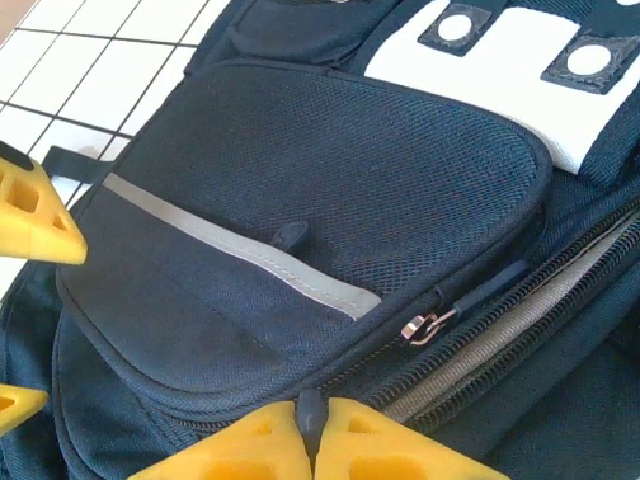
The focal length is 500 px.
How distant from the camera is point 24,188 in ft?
0.576

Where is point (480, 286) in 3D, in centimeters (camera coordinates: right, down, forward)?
(4.8, 1.4, 15.2)

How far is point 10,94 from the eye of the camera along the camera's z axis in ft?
1.739

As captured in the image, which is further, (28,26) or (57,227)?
(28,26)

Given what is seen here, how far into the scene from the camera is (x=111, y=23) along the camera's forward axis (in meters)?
0.516

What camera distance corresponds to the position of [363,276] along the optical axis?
0.512 feet

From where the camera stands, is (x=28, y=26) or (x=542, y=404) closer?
(x=542, y=404)

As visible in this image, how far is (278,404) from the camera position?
0.298 ft

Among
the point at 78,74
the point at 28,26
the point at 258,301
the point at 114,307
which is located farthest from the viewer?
the point at 28,26

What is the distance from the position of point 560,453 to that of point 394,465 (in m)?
0.092

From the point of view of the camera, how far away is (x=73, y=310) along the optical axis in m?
0.200

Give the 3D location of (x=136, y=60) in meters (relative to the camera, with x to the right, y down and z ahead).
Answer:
(-0.171, -0.168, 0.463)

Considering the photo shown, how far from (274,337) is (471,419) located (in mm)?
59

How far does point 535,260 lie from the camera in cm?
16.0

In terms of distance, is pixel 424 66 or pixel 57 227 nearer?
pixel 57 227

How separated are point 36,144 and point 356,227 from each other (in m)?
0.414

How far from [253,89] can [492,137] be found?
0.390 feet

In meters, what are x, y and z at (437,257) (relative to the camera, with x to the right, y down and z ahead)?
(0.036, 0.005, 0.154)

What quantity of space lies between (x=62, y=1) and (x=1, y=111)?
0.534 ft

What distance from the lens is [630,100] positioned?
173 millimetres

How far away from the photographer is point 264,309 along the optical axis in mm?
158

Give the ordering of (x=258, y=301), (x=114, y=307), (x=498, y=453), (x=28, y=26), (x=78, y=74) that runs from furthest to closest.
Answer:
1. (x=28, y=26)
2. (x=78, y=74)
3. (x=114, y=307)
4. (x=258, y=301)
5. (x=498, y=453)

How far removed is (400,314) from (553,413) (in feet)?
0.173
